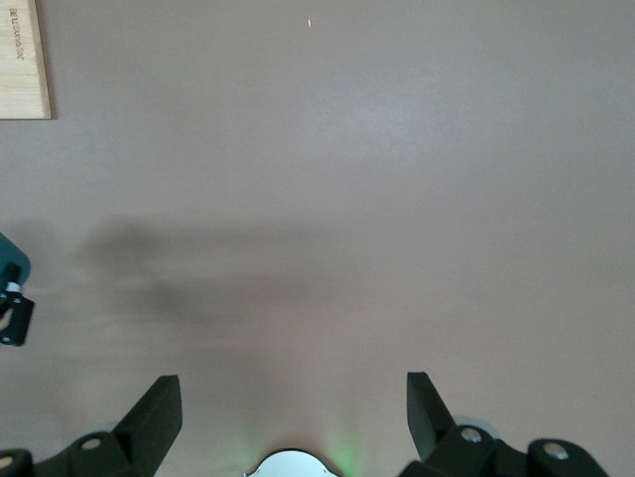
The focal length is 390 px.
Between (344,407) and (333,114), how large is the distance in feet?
1.677

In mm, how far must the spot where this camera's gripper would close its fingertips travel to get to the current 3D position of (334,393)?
572

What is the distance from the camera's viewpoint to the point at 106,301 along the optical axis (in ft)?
2.188

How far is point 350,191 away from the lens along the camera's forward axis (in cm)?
62.2

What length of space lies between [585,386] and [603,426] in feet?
0.299

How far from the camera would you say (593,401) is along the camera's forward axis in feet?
2.249

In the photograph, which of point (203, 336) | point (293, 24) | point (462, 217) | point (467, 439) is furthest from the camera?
point (203, 336)

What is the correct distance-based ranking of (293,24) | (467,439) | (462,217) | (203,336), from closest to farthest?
1. (467,439)
2. (293,24)
3. (462,217)
4. (203,336)

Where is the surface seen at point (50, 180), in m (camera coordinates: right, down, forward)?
(-0.446, -0.099, 0.629)

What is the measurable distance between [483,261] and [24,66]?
79.6 cm

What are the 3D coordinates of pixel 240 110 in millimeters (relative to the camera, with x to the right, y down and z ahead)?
(-125, -203, 602)

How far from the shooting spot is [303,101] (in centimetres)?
59.7

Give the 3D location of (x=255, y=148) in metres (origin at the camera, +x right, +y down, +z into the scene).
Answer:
(-0.103, -0.146, 0.612)

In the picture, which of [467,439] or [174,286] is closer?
[467,439]

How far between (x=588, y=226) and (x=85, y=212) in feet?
2.737

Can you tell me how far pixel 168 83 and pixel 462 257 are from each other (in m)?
0.550

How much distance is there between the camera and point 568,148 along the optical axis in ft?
1.977

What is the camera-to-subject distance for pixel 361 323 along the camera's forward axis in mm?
666

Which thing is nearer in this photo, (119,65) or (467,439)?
(467,439)

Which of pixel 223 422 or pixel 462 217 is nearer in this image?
pixel 462 217

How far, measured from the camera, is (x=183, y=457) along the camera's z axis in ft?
2.376

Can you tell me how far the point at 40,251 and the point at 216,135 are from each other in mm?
369

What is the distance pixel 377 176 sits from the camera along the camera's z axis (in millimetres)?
617

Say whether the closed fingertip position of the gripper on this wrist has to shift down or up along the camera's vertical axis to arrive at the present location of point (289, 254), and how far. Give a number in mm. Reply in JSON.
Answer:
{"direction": "up", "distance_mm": 35}

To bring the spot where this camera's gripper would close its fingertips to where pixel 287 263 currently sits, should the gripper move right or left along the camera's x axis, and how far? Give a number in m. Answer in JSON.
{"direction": "left", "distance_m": 0.044}

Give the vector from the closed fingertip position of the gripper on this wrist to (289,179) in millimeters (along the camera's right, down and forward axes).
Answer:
(-39, -158, 457)

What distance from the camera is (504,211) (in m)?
0.623
